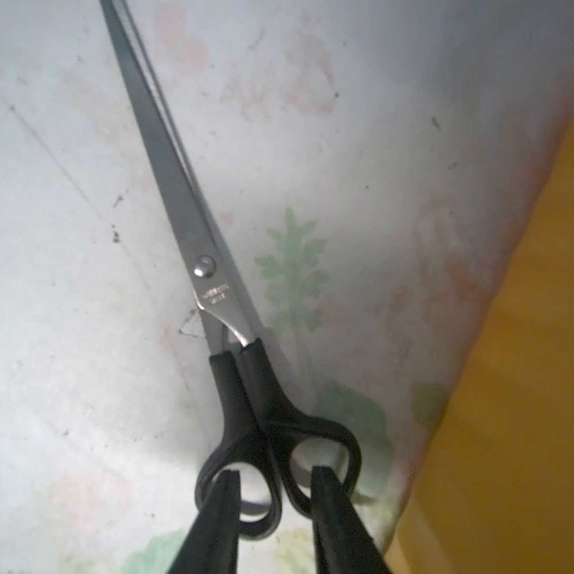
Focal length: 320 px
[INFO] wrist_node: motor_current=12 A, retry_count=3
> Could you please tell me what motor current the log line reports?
The log line reports a motor current of 12 A.
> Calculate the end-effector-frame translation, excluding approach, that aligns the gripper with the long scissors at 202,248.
20 mm to the left / 57 mm up.
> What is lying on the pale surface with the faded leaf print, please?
A pair of scissors is lying on the pale, leaf-printed surface.
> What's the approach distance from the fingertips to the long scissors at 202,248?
28 mm.
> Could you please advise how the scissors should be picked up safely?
By the handles, keeping the blades closed.
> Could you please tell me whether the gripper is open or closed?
The gripper is open, with a gap between its two fingers.
